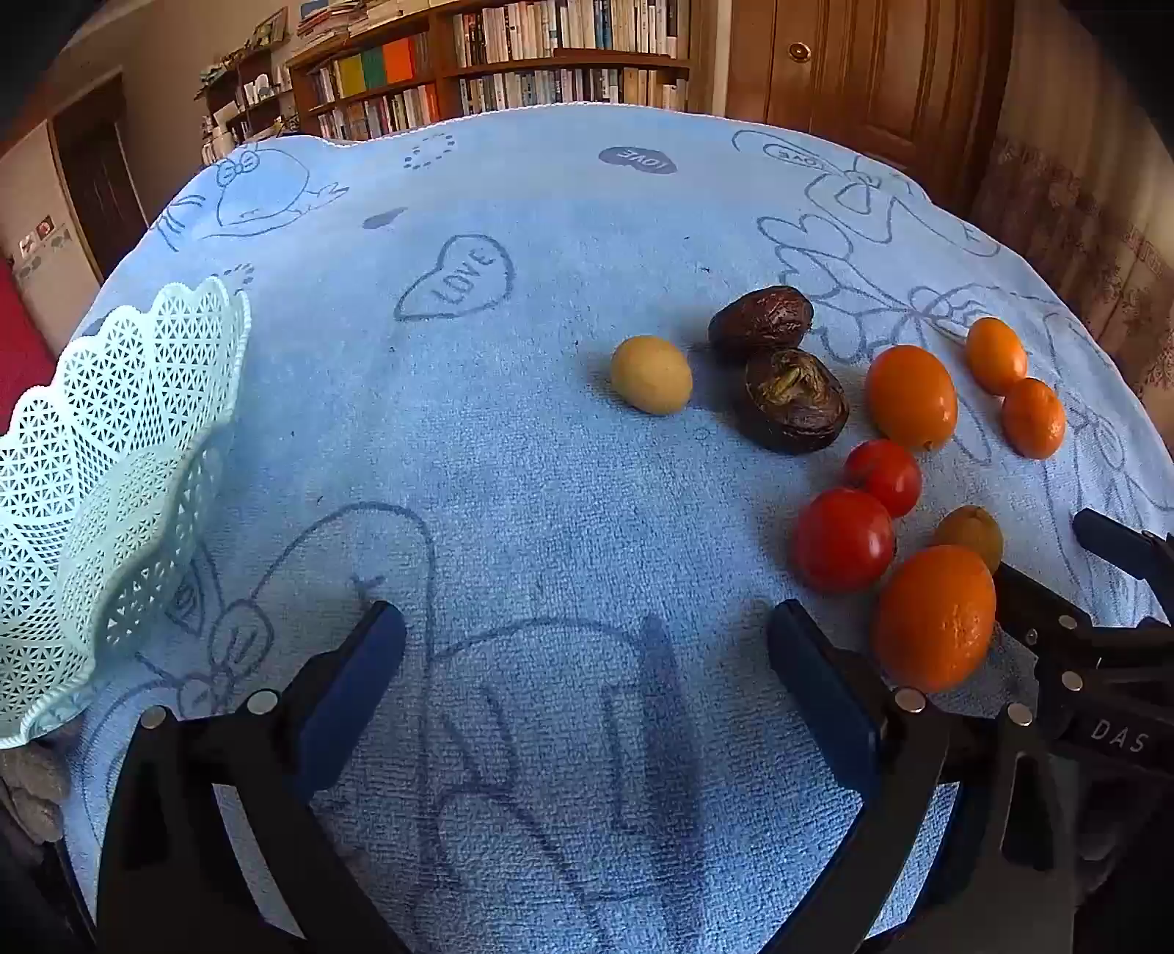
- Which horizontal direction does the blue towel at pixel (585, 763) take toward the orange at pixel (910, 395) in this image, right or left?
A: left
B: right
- B
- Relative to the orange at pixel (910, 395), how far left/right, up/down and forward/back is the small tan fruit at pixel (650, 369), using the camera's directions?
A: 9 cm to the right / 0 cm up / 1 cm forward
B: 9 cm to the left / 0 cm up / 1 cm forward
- B
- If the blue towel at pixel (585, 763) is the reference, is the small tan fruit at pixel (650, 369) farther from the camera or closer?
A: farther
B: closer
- A
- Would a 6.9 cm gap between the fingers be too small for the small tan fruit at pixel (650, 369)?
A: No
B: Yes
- A
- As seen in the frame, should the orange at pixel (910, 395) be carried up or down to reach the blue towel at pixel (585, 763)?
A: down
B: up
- A
